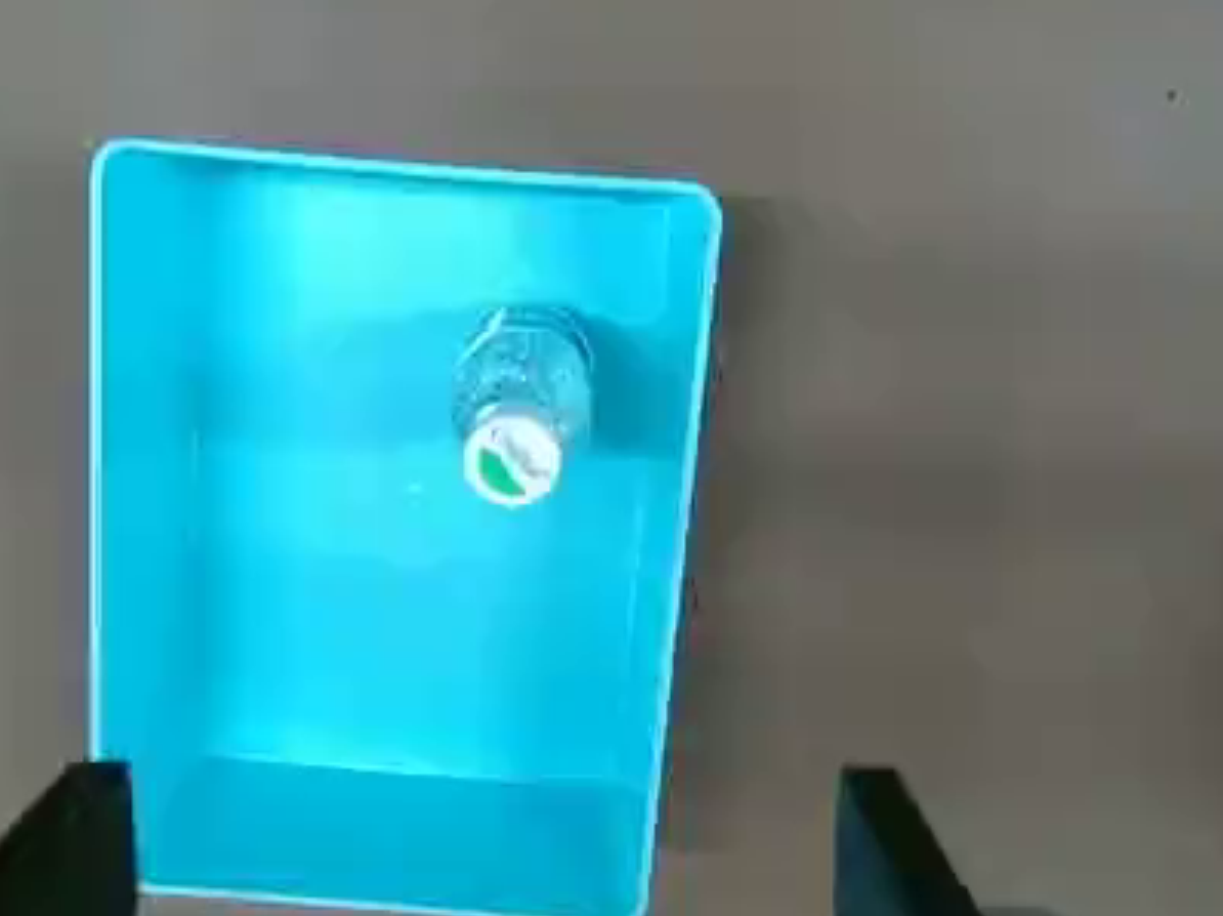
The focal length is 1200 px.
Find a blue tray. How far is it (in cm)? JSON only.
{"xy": [382, 687], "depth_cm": 59.8}
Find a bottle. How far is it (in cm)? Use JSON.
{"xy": [526, 364], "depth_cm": 45.6}
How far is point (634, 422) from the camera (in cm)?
56.8
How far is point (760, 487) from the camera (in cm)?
57.6
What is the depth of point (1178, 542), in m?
0.58
